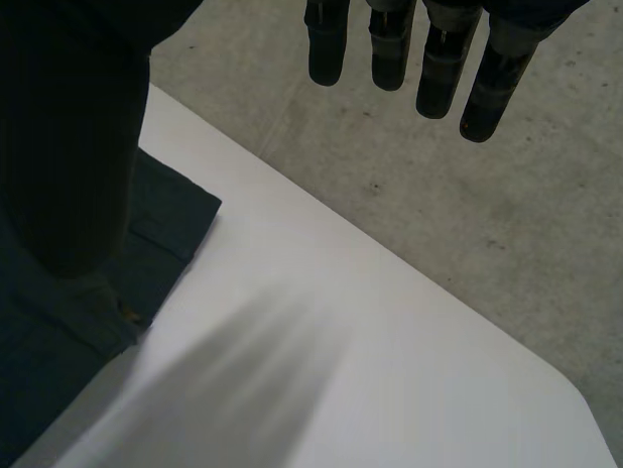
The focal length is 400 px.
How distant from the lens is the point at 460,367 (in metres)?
0.47

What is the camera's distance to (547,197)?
579mm

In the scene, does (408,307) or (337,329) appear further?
(408,307)

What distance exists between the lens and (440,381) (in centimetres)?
43.1

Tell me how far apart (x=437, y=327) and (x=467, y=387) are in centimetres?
10.2

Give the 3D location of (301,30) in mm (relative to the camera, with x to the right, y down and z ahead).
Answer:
(-16, -333, 643)

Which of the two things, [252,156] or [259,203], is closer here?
[259,203]

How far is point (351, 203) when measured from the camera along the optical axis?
2.243ft

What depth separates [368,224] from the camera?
683 mm

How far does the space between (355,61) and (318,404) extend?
51.6cm

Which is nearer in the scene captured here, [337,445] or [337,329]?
[337,445]

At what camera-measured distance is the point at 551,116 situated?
55.4cm

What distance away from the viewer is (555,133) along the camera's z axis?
55.7cm

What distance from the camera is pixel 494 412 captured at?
1.424 ft

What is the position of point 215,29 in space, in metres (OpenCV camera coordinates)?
(-0.170, -0.361, 0.693)

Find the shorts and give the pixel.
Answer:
(162, 221)

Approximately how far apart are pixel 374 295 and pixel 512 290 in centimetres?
26.0

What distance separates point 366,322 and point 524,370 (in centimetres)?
27.3
